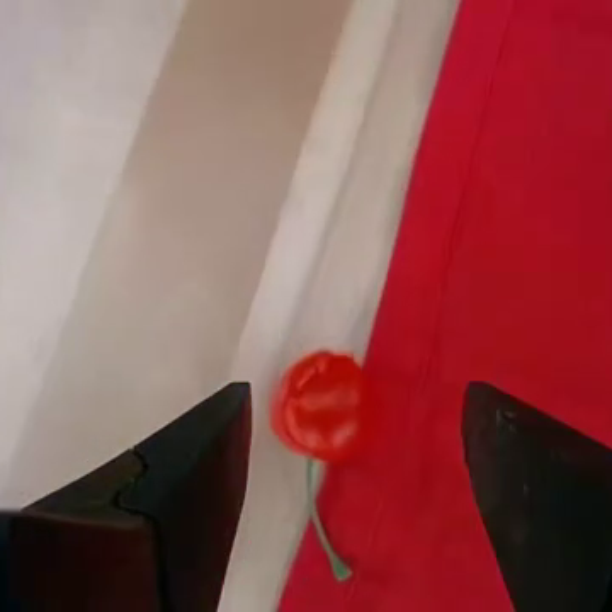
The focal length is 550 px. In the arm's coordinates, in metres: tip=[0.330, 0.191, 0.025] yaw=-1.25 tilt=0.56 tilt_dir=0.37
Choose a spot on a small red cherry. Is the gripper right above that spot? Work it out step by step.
Small red cherry: pixel (322, 405)
Going straight down, the gripper lands at: (358, 410)
Gap right in the image ≈ -0.008 m
Gap up in the image ≈ 0.001 m
Image right, in the arm's axes = (cos(yaw), sin(yaw)) = (cos(-1.25), sin(-1.25)) = (0.315, -0.949)
Image up, in the arm's axes = (-sin(yaw), cos(yaw)) = (0.949, 0.315)
Move = gap right * image right + gap up * image up = -0.008 * (0.315, -0.949) + 0.001 * (0.949, 0.315) = (-0.002, 0.008) m
Goal = tip + move = (0.330, 0.191) + (-0.002, 0.008) = (0.328, 0.199) m
Length of the move = sqrt((-0.002)^2 + 0.008^2) = 0.008 m
Lined up (within 0.02 m)? 0.008 < 0.02, so yes
